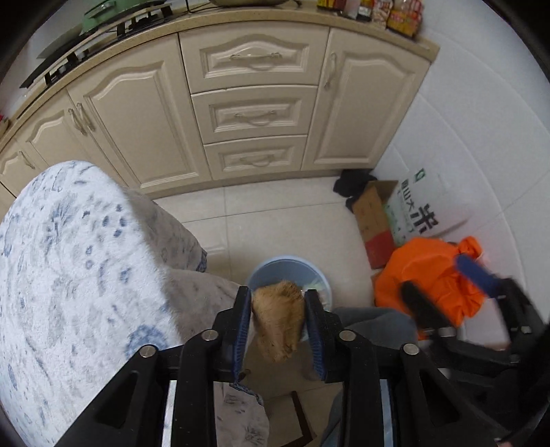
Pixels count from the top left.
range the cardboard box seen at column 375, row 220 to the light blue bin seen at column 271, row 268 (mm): 476
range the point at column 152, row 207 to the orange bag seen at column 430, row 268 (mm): 625
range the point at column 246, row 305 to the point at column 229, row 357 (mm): 36
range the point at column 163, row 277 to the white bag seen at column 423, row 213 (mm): 717
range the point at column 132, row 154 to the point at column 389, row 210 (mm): 1020
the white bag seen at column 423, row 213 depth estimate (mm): 567
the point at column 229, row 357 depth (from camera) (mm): 69
